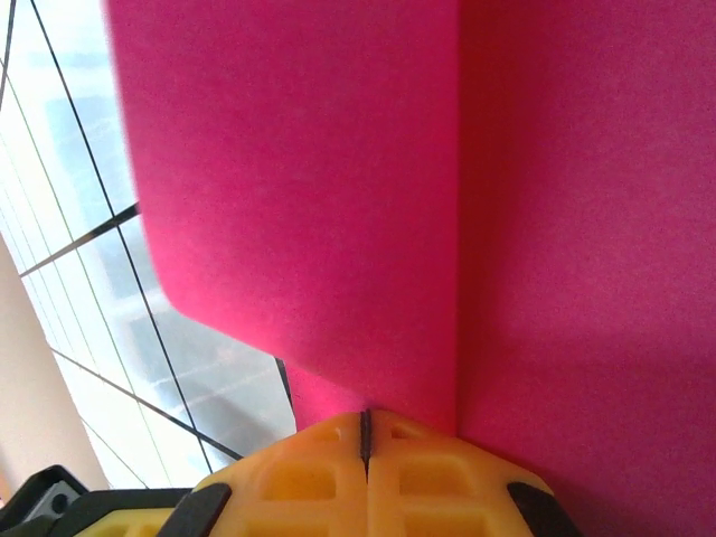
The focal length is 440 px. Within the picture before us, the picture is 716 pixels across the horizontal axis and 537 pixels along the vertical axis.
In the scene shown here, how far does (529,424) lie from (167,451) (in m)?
0.253

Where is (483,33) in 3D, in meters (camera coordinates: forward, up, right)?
(0.051, 0.028, 0.015)

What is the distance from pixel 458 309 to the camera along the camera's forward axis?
0.067m

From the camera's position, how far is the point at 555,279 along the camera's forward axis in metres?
0.055

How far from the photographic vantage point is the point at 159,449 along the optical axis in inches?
10.82

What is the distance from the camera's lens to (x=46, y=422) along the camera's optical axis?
59.7 centimetres

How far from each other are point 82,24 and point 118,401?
27.5 centimetres

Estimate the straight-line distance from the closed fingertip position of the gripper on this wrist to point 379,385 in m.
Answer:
0.015

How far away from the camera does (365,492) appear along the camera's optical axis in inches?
2.41

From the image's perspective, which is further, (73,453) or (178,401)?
(73,453)

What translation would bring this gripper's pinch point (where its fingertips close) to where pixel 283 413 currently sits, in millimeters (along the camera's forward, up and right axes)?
(33, -6, -23)

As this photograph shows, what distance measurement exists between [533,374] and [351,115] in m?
0.046

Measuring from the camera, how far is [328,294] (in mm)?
86

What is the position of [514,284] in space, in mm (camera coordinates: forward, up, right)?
(59, -2, 21)

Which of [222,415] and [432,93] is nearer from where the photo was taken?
[432,93]

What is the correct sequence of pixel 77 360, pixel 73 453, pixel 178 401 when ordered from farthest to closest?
pixel 73 453 > pixel 77 360 > pixel 178 401

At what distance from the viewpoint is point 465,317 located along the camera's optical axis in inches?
2.60

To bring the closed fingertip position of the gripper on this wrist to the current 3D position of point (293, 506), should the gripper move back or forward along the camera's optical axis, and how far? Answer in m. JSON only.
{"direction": "back", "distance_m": 0.034}

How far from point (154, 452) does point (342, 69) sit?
30.0 cm

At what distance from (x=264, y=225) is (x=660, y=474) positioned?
79mm

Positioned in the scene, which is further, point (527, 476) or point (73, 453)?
point (73, 453)

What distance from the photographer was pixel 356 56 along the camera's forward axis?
0.062 metres

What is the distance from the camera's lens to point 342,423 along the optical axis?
0.083 meters

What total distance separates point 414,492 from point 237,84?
80mm

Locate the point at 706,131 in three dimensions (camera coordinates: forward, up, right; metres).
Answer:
(0.040, 0.013, 0.032)

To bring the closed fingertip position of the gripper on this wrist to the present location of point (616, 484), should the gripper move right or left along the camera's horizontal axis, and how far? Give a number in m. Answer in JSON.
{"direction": "right", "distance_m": 0.032}

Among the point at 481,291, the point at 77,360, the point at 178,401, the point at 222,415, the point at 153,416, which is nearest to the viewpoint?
the point at 481,291
